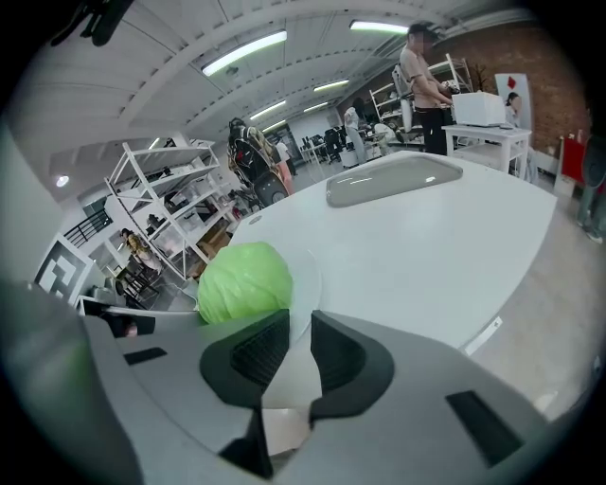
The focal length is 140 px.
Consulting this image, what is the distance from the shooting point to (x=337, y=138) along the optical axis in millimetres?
4074

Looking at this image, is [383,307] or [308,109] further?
[308,109]

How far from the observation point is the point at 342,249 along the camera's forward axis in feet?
0.73

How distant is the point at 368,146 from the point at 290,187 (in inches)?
95.53

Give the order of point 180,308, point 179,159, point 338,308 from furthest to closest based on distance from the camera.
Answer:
point 179,159 > point 180,308 > point 338,308

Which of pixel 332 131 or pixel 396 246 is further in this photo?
pixel 332 131

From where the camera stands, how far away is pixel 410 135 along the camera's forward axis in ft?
9.32

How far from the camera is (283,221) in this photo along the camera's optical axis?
40.1 cm

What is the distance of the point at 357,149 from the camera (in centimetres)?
281.7

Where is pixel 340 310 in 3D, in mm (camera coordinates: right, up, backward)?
(43, -80, -149)

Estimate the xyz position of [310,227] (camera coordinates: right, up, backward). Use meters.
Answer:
(0.018, 0.026, -0.313)

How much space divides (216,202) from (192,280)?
1.99 meters

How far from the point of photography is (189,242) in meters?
1.35

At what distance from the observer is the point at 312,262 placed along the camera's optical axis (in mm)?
225

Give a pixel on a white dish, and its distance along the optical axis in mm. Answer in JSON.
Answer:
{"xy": [306, 284], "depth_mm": 195}

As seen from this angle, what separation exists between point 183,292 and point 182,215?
982 millimetres

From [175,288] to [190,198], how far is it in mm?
1347

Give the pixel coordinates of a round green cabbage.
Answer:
(244, 282)

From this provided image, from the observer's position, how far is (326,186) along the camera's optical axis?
0.48 meters
